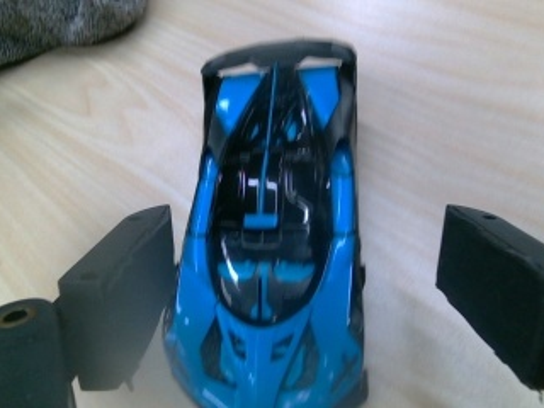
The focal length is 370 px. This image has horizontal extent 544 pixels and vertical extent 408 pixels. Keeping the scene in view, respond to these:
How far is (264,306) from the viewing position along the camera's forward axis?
12.2 centimetres

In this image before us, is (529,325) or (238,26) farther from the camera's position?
(238,26)

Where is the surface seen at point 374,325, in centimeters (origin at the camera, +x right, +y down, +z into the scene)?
(3.8, 4.4, 13.5)

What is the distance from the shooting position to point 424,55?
18.9 cm

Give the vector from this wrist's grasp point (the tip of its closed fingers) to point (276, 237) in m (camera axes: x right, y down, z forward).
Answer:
(-0.008, 0.005, 0.015)

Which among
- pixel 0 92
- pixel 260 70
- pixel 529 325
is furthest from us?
pixel 0 92

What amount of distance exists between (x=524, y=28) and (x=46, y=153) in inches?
10.35

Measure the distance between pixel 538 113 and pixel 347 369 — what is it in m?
0.141

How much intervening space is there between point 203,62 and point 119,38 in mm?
71

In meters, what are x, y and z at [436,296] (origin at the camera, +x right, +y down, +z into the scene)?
(0.060, 0.034, 0.135)

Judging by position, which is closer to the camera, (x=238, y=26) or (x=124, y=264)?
(x=124, y=264)

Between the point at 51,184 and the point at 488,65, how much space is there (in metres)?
0.231

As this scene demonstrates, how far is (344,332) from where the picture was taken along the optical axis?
113 millimetres

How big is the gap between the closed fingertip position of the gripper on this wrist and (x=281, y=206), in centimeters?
2.0

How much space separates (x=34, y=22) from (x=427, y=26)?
0.239m

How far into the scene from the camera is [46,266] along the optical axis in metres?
0.173

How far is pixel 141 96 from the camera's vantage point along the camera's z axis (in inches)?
8.45

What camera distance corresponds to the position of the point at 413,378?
0.125 m

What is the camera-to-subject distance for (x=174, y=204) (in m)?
0.175

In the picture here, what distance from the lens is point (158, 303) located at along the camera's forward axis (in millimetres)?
86

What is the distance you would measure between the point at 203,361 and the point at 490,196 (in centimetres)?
12.7

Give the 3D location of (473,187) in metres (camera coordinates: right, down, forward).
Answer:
(0.083, -0.007, 0.152)

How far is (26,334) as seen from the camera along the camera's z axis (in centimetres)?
5.8

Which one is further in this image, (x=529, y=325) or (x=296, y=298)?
(x=296, y=298)

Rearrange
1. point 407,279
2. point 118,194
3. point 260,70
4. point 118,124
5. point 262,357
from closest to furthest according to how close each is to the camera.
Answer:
point 262,357 → point 407,279 → point 260,70 → point 118,194 → point 118,124

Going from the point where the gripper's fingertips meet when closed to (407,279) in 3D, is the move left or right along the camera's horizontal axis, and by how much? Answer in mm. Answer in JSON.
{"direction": "right", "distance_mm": 42}

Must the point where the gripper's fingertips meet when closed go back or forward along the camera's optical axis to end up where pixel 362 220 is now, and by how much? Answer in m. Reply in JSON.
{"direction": "forward", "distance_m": 0.042}
